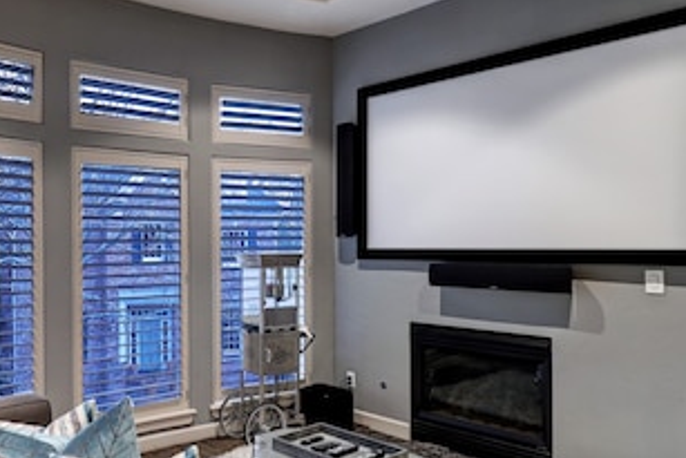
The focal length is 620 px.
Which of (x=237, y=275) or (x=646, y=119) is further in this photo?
(x=237, y=275)

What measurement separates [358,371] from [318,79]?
236 centimetres

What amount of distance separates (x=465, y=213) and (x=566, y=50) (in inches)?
44.1

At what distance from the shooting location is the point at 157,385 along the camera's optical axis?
159 inches

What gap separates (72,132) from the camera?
364cm

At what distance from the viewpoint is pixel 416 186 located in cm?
468

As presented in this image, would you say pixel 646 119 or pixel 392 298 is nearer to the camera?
pixel 646 119

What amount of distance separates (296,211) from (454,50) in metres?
1.60

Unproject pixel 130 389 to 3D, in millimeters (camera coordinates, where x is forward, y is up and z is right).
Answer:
(3909, -1086, -1430)

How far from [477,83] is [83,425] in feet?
11.0

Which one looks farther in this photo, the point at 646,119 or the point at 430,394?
the point at 430,394

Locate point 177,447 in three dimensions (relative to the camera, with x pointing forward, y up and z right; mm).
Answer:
(4120, -1539, -1164)

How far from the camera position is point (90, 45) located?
377 centimetres

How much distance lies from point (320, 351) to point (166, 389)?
139 cm

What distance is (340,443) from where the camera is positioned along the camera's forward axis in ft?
9.70

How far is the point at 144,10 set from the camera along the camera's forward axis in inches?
161

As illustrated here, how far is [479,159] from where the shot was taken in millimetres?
4392

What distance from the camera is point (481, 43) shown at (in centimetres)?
443

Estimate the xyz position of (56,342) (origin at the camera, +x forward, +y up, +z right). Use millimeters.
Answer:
(3490, -702, -1755)

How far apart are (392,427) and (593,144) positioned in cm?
234

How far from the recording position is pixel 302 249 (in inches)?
197
